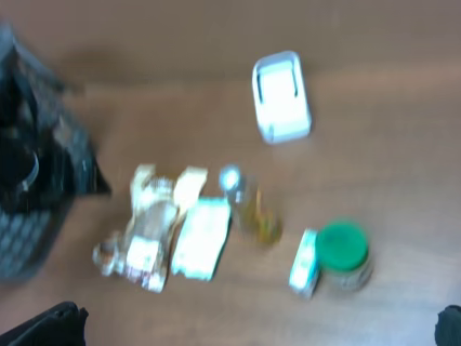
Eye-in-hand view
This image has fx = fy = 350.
In this wrist-cam shot, is the bottle at (257,221) on the left or the right side of the fingers?
Left
Could you estimate how far the green-lidded jar is from the fingertips of the gripper? In cm, please. A rough figure will do.
36 cm
With 27 cm more along my pointing direction, would I still be short of the bottle at (257,221)? Reply YES or NO.
YES
